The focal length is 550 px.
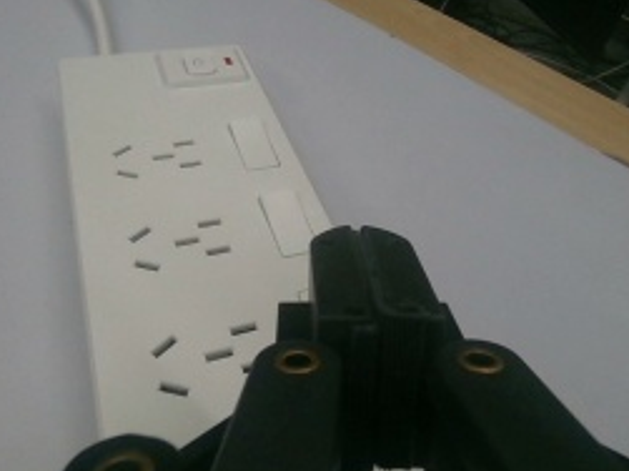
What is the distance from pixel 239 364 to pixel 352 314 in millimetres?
83

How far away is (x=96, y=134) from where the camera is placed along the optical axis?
0.692 feet

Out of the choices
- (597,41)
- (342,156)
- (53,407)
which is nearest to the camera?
(53,407)

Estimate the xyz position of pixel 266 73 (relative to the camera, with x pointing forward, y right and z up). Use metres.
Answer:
(0.298, -0.026, 0.089)

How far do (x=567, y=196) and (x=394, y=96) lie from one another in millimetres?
104

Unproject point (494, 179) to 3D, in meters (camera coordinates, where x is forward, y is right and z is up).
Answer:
(0.264, 0.086, 0.027)

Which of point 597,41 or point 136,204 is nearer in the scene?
point 136,204

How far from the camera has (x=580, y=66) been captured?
1.671 meters

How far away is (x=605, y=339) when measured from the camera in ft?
0.685

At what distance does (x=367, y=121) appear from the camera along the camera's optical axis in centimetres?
28.1

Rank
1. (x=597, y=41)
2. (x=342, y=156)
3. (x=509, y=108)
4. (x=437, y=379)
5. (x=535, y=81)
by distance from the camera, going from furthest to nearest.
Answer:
1. (x=597, y=41)
2. (x=535, y=81)
3. (x=509, y=108)
4. (x=342, y=156)
5. (x=437, y=379)

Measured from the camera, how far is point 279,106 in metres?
0.280

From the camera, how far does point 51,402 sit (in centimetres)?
16.3

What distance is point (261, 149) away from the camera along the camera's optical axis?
0.215m

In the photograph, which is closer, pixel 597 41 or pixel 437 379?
pixel 437 379

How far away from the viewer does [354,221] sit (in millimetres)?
232

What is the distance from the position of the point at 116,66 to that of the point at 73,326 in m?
0.124

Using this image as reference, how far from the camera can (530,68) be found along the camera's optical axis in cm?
37.8

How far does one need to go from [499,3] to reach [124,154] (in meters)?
2.031

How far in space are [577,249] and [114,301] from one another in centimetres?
19.1

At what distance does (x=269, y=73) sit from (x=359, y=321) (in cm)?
24.8

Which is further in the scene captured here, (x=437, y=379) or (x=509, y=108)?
(x=509, y=108)

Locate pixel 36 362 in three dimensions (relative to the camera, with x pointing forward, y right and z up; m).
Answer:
(0.171, -0.089, -0.040)
